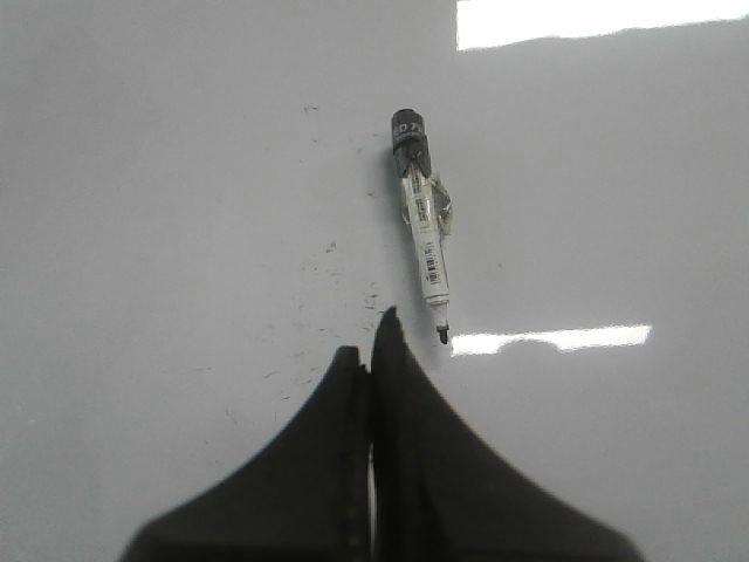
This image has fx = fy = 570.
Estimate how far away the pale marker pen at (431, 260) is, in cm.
32.5
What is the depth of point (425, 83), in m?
0.36
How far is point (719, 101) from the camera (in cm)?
34.7
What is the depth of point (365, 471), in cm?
8.3
